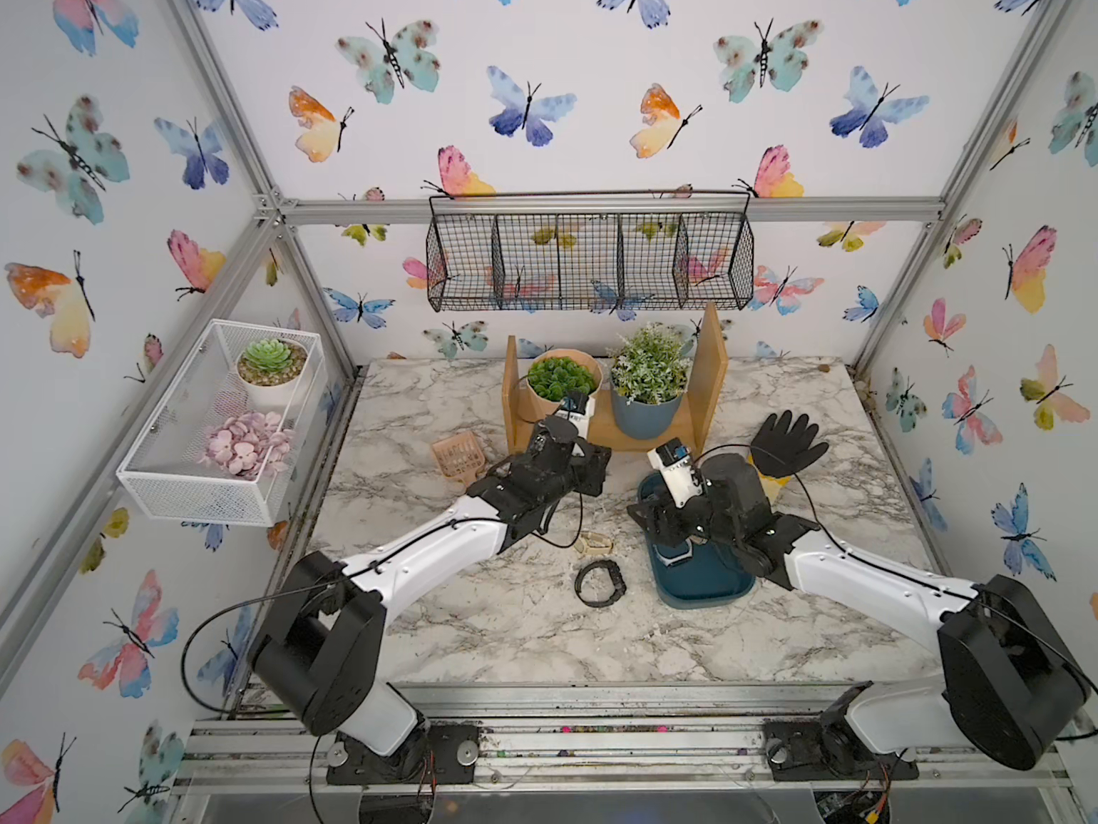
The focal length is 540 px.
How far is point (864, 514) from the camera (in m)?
0.994
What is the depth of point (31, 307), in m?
0.574
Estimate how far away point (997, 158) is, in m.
0.858
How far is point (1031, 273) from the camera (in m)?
0.792
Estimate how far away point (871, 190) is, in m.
0.948
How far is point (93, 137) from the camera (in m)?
0.641
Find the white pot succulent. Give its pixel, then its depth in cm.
(268, 370), 72.6 cm
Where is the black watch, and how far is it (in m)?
(619, 590), 0.868 m
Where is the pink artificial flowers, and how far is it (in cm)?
(250, 444), 63.5 cm
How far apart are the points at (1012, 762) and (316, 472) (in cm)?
113.9
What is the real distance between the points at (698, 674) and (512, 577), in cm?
33.5
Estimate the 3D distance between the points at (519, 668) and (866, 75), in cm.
104.9
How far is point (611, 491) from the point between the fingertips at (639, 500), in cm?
16.6
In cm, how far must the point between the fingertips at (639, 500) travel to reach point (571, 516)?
18.2
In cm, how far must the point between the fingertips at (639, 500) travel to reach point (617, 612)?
19.1
